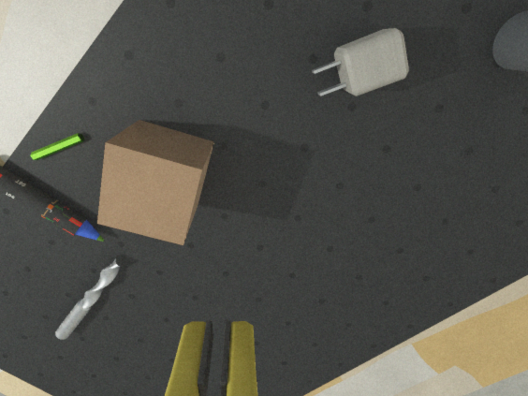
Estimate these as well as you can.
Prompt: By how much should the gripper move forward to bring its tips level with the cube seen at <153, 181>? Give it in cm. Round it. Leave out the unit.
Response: 8

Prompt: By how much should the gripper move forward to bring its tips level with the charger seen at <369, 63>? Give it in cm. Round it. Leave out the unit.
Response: 11

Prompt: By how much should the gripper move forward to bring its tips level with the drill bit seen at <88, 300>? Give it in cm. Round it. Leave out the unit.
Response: 12

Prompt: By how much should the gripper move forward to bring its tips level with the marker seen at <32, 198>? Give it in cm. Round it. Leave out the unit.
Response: 12

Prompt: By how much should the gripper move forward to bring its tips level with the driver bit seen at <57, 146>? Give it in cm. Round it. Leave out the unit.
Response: 13

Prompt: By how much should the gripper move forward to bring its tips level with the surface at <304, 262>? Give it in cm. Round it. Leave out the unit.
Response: 13

